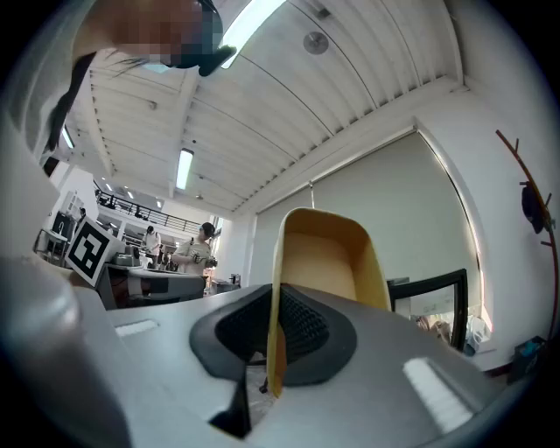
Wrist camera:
[request] The spot at pixel (379, 130) and the spot at pixel (300, 157): which one is nearer to the camera?
[reply] The spot at pixel (379, 130)
[request] The spot at pixel (350, 108) and the spot at pixel (262, 159): which one is nearer to the camera?
[reply] The spot at pixel (350, 108)
[request] The spot at pixel (322, 192) and the spot at pixel (394, 165): which one is nearer to the camera?
[reply] The spot at pixel (394, 165)
[request] I'd like the distance from the camera to the spot at pixel (382, 147). Use cm.
[reply] Approx. 125 cm
[request] How far is the spot at pixel (379, 130) away from the spot at pixel (350, 108)? Use cm.
[reply] Approx. 44 cm
